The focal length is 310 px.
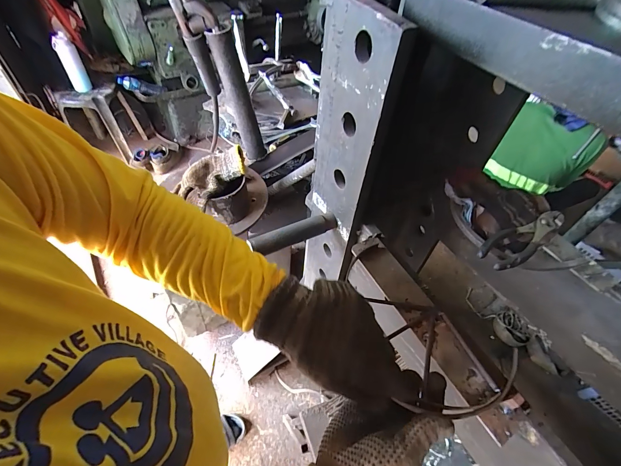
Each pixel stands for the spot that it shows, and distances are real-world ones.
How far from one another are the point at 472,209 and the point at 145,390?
0.501m

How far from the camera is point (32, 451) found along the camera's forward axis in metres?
0.159

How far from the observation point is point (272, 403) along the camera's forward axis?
3.879 ft

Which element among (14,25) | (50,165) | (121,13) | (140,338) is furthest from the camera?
(14,25)

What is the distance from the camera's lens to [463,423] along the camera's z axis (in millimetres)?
432

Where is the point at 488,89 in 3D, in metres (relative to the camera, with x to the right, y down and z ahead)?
(0.297, -0.240, 0.515)

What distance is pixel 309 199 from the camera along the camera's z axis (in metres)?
0.615

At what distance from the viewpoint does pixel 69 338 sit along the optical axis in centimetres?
20.3

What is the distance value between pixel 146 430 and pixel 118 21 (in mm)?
1980

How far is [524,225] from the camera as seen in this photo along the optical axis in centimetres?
49.4

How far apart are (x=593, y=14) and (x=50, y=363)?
52.9cm

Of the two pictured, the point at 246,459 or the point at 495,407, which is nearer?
the point at 495,407

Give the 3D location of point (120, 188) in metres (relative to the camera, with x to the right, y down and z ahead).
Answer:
(-0.174, -0.040, 0.281)

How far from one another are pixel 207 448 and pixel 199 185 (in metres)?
0.416

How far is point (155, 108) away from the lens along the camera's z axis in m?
2.269

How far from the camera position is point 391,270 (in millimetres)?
441

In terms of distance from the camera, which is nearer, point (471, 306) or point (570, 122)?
point (570, 122)

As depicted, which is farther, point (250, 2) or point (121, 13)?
point (250, 2)

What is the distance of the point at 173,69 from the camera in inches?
67.94

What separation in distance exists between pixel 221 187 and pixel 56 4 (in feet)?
6.636

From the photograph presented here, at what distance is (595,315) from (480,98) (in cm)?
39.7

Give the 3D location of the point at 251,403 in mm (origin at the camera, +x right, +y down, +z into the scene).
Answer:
(-226, 655, 1179)

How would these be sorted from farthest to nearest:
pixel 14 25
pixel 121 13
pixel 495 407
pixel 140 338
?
pixel 14 25 > pixel 121 13 > pixel 495 407 > pixel 140 338
